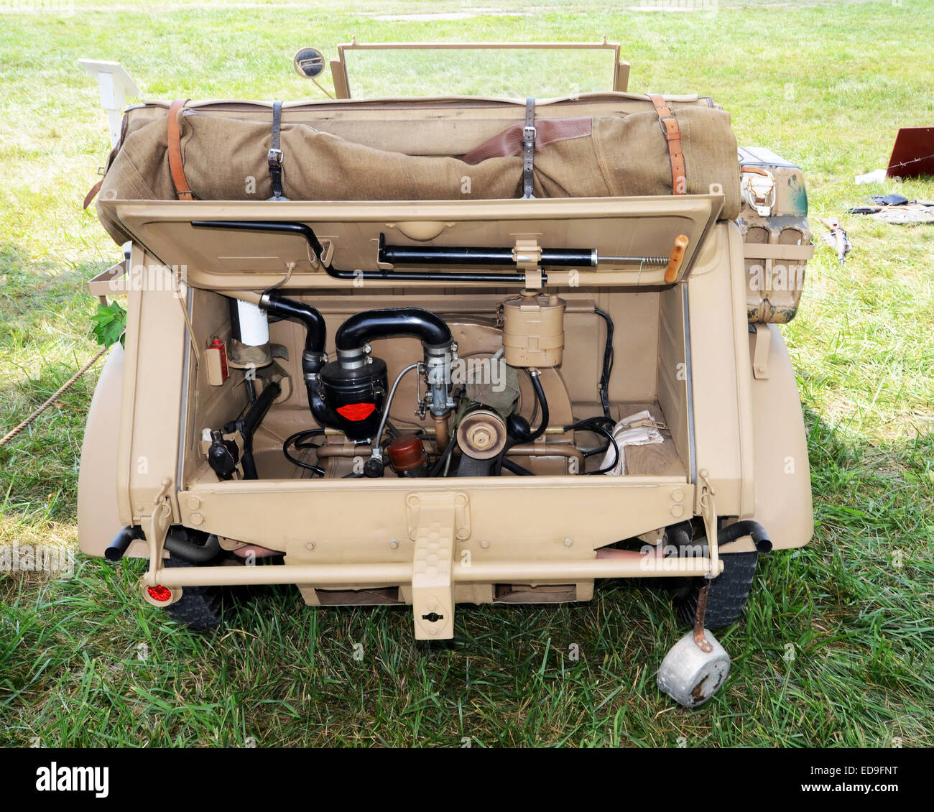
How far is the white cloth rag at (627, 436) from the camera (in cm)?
269.7
